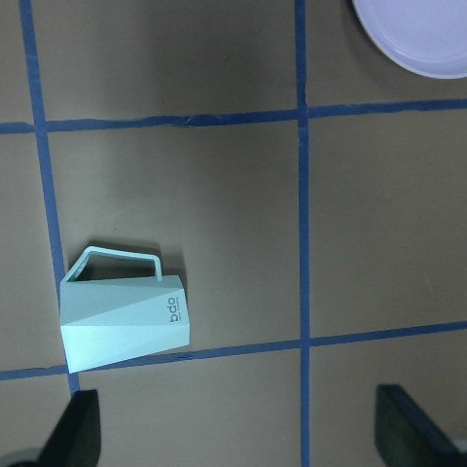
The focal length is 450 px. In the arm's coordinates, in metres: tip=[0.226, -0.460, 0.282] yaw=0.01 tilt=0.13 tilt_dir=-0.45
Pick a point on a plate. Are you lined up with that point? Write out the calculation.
Plate: pixel (447, 39)
Spot straight below the gripper: (179, 244)
Offset right in the image ≈ 0.258 m
Offset up in the image ≈ 0.187 m
Image right, in the arm's axes = (cos(yaw), sin(yaw)) = (cos(0.01), sin(0.01)) = (1.000, 0.010)
Image up, in the arm's axes = (-sin(yaw), cos(yaw)) = (-0.010, 1.000)
Move = offset right × image right + offset up × image up = 0.258 × (1.000, 0.010) + 0.187 × (-0.010, 1.000) = (0.256, 0.190) m
New position = tip + move = (0.226, -0.460) + (0.256, 0.190) = (0.482, -0.270) m
Length of the move = √(0.256² + 0.190²) = 0.319 m
Lined up (within 0.02 m)? 0.319 ≥ 0.02, so no
